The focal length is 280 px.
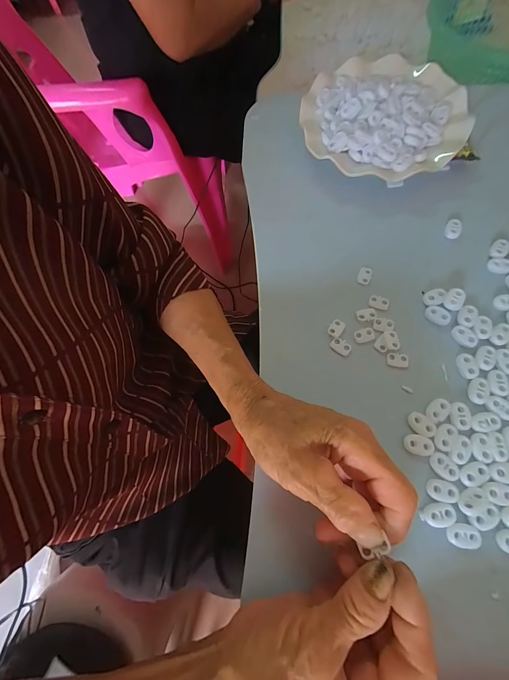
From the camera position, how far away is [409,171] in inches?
11.43

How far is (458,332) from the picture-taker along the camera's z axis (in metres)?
0.25

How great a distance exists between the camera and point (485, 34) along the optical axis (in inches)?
17.89

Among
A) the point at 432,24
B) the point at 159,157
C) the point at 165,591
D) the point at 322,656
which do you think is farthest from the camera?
the point at 159,157

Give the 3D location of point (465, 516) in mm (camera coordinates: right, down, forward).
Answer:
(153, 128, 207)

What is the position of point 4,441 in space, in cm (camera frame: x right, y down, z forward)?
(-14.9, 6.0, 16.9)

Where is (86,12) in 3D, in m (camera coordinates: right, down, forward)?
(-0.388, -0.754, 0.654)

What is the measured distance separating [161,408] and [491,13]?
29.16 inches

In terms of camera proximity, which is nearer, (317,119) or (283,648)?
(283,648)

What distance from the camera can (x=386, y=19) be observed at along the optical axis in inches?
19.44

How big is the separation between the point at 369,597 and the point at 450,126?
0.43 metres

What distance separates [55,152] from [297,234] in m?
0.27

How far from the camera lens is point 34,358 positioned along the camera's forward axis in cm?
17.0

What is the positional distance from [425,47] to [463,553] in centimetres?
66.4

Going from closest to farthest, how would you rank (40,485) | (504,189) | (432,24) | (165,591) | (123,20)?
(40,485), (504,189), (165,591), (432,24), (123,20)

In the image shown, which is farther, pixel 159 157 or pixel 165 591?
pixel 159 157

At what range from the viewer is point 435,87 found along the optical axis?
0.32m

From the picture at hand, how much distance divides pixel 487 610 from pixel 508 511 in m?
0.07

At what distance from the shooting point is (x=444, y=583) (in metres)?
0.20

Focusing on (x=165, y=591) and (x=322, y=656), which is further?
(x=165, y=591)

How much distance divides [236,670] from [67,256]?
26.3 cm

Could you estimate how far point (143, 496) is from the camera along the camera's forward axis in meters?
0.34

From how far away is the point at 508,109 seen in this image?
334mm
